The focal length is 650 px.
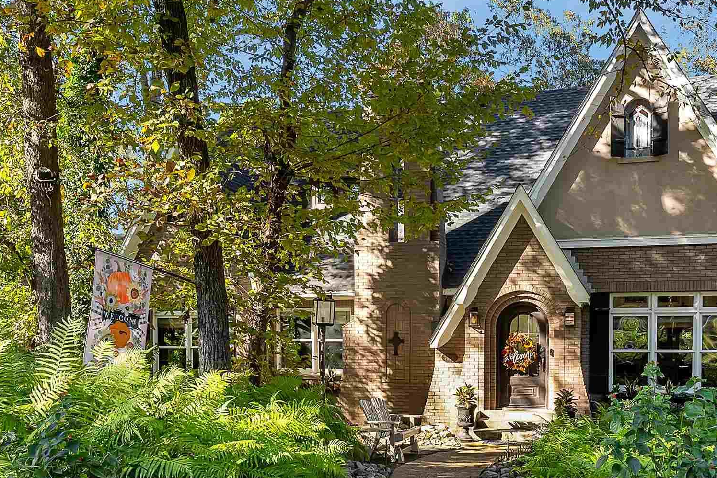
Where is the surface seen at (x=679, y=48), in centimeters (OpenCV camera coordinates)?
(1323, -768, 2733)

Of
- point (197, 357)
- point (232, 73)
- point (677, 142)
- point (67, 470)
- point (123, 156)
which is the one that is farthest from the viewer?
point (197, 357)

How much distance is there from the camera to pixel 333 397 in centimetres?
1379

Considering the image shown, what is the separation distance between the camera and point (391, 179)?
964 centimetres

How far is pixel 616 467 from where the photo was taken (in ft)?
10.8

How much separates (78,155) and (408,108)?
7.92 meters

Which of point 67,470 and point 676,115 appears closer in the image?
point 67,470

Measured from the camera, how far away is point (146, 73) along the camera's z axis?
8.62 m

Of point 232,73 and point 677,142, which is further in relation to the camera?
point 677,142

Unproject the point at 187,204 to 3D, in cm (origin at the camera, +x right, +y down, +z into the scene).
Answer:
(-189, -35, 752)

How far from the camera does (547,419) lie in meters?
11.1

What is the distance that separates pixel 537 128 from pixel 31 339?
12839 millimetres

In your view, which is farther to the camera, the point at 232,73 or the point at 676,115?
the point at 676,115

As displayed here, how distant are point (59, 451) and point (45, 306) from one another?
538cm

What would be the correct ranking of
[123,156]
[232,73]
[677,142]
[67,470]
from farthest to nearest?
1. [677,142]
2. [232,73]
3. [123,156]
4. [67,470]

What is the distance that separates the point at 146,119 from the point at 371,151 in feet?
9.63

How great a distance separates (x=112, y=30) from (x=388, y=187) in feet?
13.4

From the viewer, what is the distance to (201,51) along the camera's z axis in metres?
9.43

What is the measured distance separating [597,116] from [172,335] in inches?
444

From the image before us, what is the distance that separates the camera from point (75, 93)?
13.3 meters

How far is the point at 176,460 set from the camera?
4392mm

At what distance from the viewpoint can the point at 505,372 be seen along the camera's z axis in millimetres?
12262

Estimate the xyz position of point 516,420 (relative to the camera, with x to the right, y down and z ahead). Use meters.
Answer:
(2.89, 3.32, 11.44)
